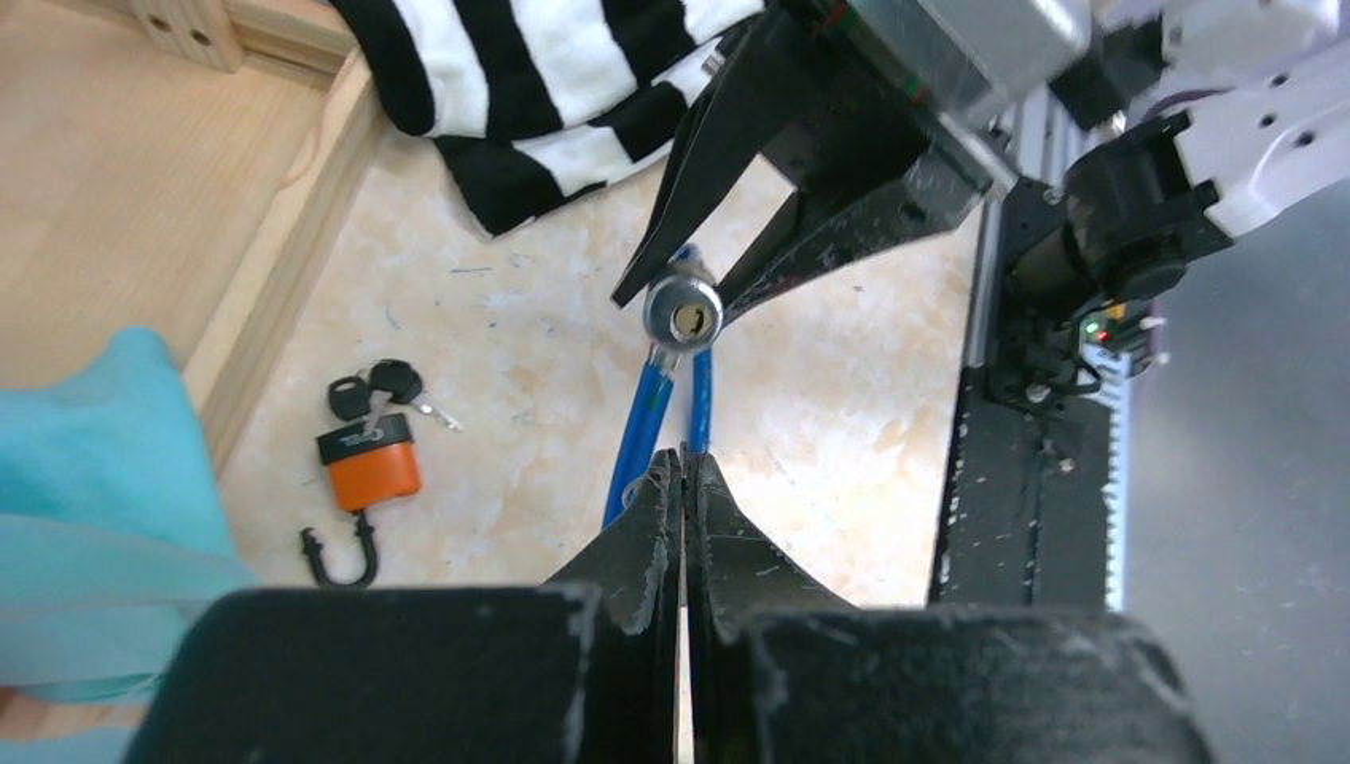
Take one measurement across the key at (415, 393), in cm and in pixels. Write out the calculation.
Real size: about 5.7 cm
Edge pixels: (378, 365), (461, 429)
Size in pixels = sqrt((461 - 378)^2 + (429 - 365)^2) = 105 px
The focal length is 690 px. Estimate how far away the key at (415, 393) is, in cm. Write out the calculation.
Distance = focal length * real size / size in pixels = 690 * 5.7 / 105 = 37.5 cm
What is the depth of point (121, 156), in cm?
39.5
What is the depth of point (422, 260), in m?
0.421
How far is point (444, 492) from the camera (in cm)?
38.0
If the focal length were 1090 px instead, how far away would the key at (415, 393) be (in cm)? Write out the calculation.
Distance = focal length * real size / size in pixels = 1090 * 5.7 / 105 = 59.2 cm
